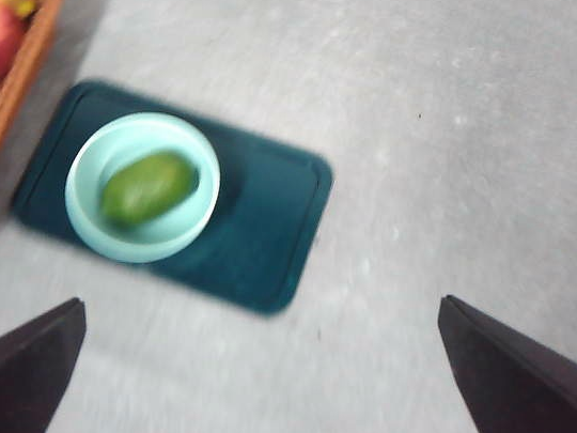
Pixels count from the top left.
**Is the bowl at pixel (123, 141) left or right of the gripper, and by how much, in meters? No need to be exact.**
left by 0.12

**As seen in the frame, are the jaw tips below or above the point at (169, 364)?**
above

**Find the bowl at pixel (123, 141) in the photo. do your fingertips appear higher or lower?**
lower

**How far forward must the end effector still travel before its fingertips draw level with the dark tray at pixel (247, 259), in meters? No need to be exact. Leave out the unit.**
0.28

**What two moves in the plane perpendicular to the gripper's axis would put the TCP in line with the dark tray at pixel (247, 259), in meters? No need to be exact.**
left by 0.01, then down by 0.14

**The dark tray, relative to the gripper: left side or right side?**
left

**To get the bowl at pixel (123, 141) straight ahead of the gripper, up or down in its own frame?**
down

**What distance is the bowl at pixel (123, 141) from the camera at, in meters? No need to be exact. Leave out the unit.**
0.41

